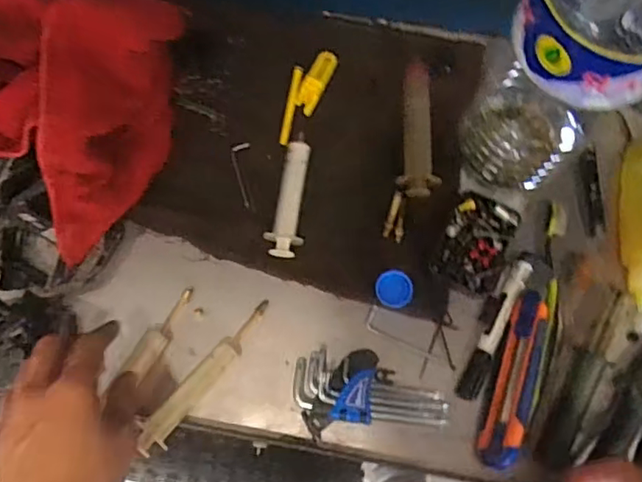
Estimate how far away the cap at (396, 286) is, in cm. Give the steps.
Edge pixels: (394, 269), (394, 309)
Physical size parallel to the image plane ~ 3.6 cm
Apparent size = 309 - 269 = 40 px
Focal length ~ 590 px
Distance = focal length * physical size / apparent size = 590 * 3.6 / 40 = 53.1 cm
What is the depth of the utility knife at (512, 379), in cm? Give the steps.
Edge pixels: (539, 295), (492, 468)
Physical size parallel to the image plane ~ 15.0 cm
Apparent size = sqrt((539 - 492)**2 + (468 - 295)**2) = 179 px
Distance = focal length * physical size / apparent size = 590 * 15.0 / 179 = 49.4 cm
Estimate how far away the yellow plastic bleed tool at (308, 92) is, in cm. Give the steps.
Edge pixels: (325, 50), (279, 144)
Physical size parallel to the image plane ~ 10.2 cm
Apparent size = sqrt((325 - 279)**2 + (144 - 50)**2) = 105 px
Distance = focal length * physical size / apparent size = 590 * 10.2 / 105 = 57.3 cm
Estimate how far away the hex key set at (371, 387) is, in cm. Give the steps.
Edge pixels: (303, 419), (448, 402)
Physical size parallel to the image plane ~ 12.4 cm
Apparent size = sqrt((448 - 303)**2 + (419 - 402)**2) = 146 px
Distance = focal length * physical size / apparent size = 590 * 12.4 / 146 = 50.1 cm
